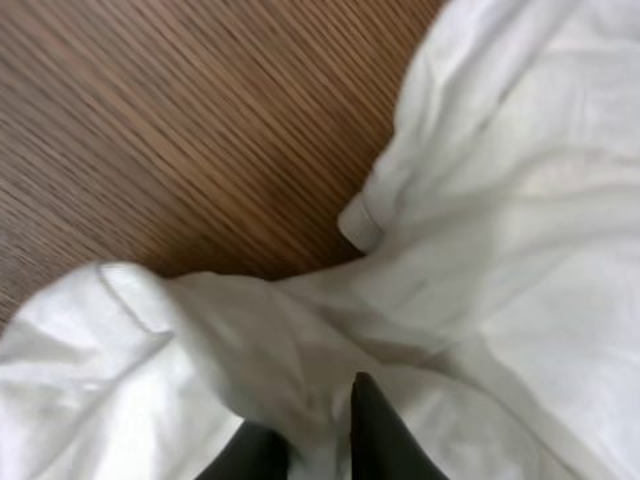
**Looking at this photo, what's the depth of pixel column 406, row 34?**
129 millimeters.

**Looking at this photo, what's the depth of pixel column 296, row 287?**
146 millimeters.

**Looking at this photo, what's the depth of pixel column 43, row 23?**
116 millimeters.

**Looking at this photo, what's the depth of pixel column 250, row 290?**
141 millimeters.

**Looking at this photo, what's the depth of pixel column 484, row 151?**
140 millimeters.

